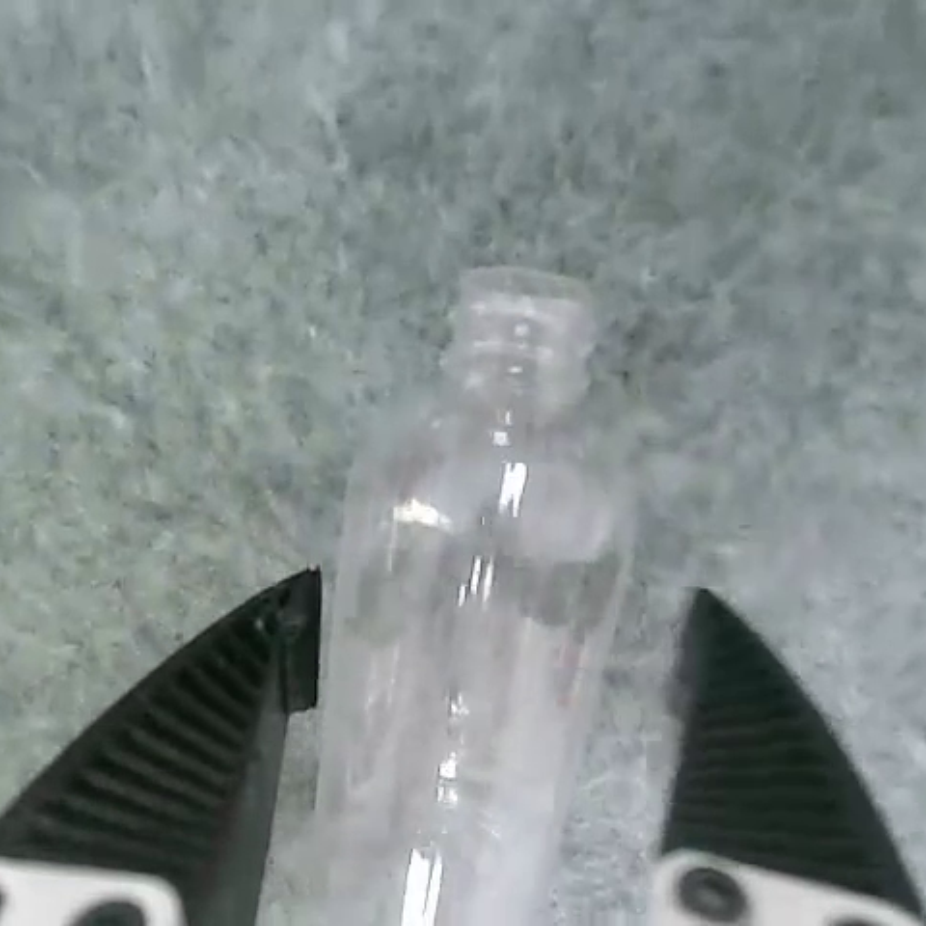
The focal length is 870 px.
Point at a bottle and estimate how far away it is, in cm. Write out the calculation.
Location: (483, 570)
Endpoints: (337, 583), (612, 626)
Apparent size = sqrt((612 - 337)**2 + (626 - 583)**2) = 278 px
Actual size ~ 5.0 cm
Distance = focal length * actual size / apparent size = 870 * 5.0 / 278 = 15.6 cm
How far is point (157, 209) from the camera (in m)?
0.128
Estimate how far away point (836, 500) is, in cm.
14.5
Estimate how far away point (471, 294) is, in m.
0.133
